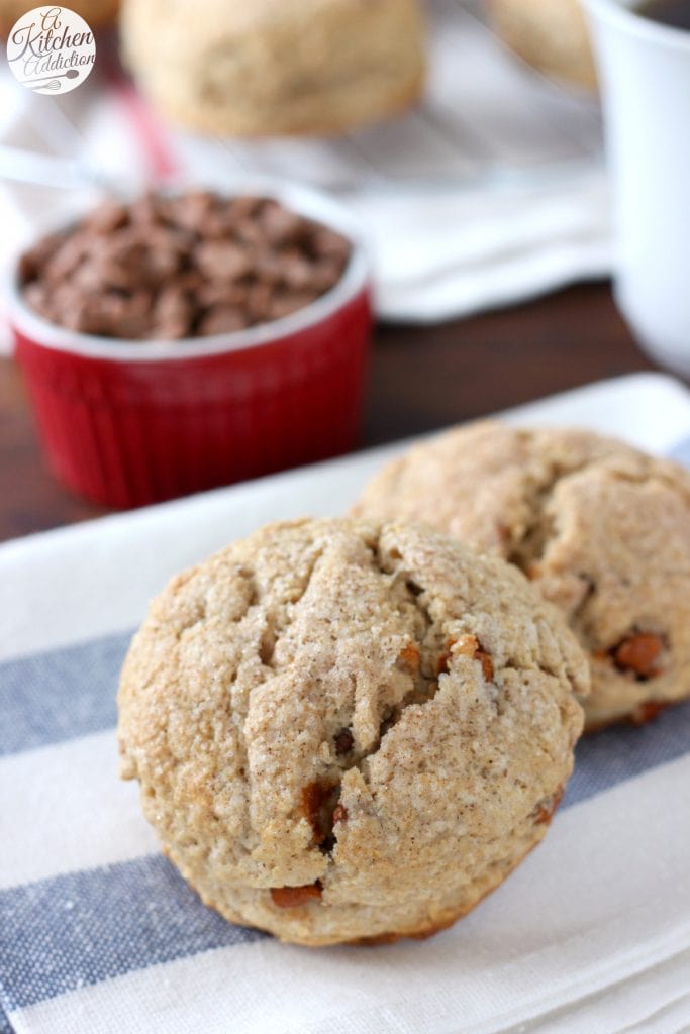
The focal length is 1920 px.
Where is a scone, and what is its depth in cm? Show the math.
Location: (351, 727)
Opposite edges: (123, 751), (578, 706)
Apparent span = sqrt((578 - 123)^2 + (751 - 706)^2) = 457 px
Actual span ≈ 7.7 cm
Depth = focal length * actual span / apparent span = 1920 * 7.7 / 457 = 32.4 cm
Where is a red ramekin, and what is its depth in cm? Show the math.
Location: (202, 389)
Opposite edges: (40, 438), (370, 336)
Apparent span = sqrt((370 - 40)^2 + (438 - 336)^2) = 345 px
Actual span ≈ 7.9 cm
Depth = focal length * actual span / apparent span = 1920 * 7.9 / 345 = 44.0 cm
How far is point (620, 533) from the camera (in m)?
0.363
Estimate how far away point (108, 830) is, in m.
0.353
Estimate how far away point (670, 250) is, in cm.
43.3
